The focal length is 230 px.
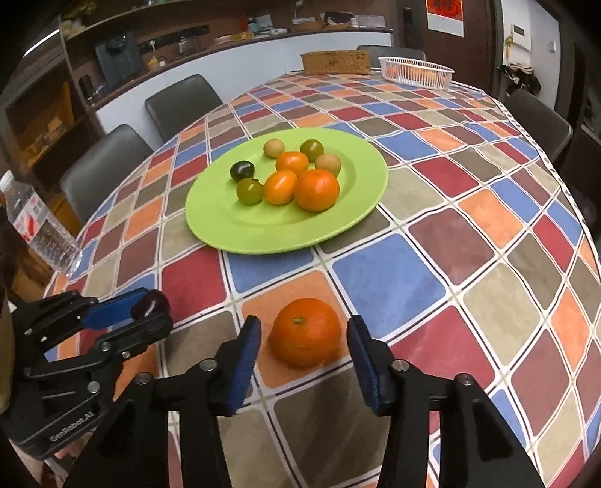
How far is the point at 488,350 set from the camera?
11.5 centimetres

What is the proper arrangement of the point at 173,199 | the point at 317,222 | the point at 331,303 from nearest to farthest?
the point at 331,303
the point at 317,222
the point at 173,199

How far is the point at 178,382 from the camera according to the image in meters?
0.069

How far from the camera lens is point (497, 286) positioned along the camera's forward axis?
0.140 m

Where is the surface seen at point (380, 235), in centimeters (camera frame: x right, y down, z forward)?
(6.4, -2.0, 18.7)

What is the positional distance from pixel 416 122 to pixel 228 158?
31.9 cm

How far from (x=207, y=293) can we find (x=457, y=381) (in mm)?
180

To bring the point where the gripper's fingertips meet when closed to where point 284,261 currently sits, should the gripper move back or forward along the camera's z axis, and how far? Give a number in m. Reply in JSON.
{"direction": "forward", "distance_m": 0.056}

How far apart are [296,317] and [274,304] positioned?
0.147ft

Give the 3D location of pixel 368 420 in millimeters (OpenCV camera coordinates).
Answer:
(38, 96, 109)

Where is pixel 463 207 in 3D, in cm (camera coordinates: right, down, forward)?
(16.4, -5.3, 19.3)

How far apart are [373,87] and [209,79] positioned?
0.989m

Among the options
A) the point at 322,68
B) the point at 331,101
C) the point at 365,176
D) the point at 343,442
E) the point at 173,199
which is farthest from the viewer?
the point at 322,68

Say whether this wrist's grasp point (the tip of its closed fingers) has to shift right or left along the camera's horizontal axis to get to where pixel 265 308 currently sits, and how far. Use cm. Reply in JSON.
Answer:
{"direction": "left", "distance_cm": 2.9}

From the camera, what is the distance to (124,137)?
582 mm

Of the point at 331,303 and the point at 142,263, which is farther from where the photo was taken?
the point at 142,263

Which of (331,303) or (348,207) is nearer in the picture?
(331,303)

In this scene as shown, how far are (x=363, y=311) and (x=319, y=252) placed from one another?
2.38 inches

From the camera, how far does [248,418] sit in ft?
0.390

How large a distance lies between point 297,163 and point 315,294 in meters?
0.136

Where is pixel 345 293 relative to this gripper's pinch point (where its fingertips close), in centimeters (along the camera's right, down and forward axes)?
(2.8, -1.2, 3.2)

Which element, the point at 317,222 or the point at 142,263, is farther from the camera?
the point at 142,263

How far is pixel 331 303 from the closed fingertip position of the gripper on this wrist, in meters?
0.035

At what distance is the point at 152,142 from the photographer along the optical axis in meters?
0.788

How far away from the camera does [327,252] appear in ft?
0.608

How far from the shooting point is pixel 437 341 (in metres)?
0.130

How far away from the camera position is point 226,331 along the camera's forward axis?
15.8 cm
